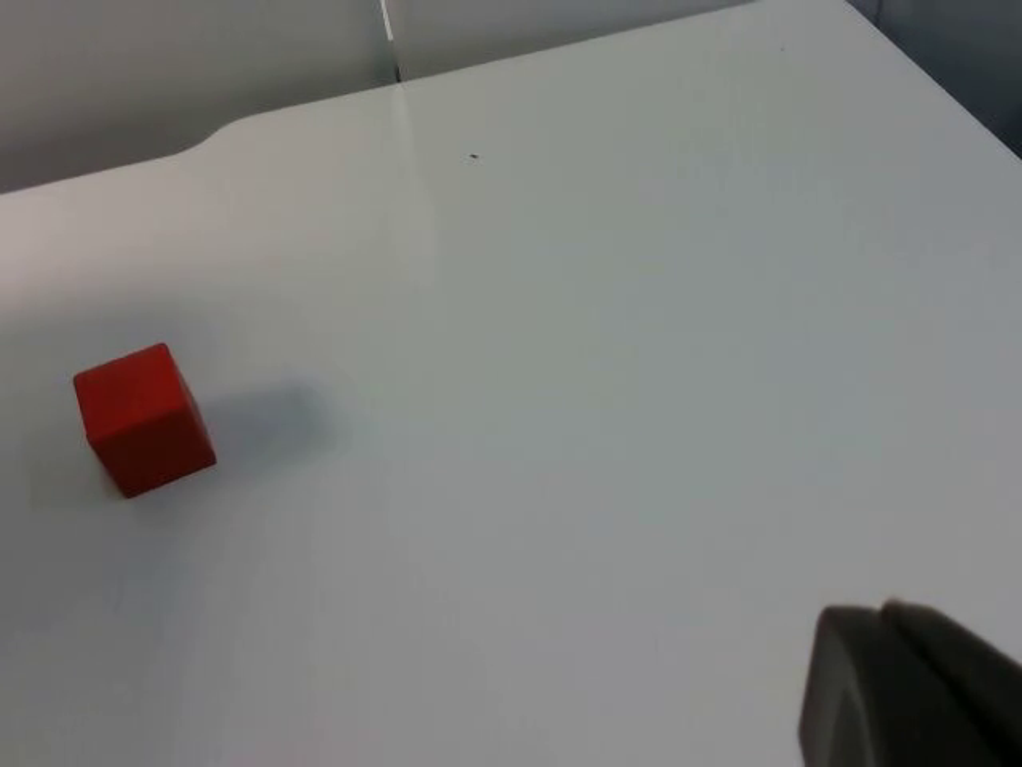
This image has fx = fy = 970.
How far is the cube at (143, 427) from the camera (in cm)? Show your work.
Real size: about 6.9 cm
Edges: (116, 359), (166, 484)
Size in the image = sqrt((166 - 116)^2 + (484 - 359)^2) = 135 px
Depth = focal length * real size / size in the image = 970 * 6.9 / 135 = 49.6 cm
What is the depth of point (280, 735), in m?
0.418
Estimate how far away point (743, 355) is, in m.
0.539
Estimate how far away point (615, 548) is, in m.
0.464
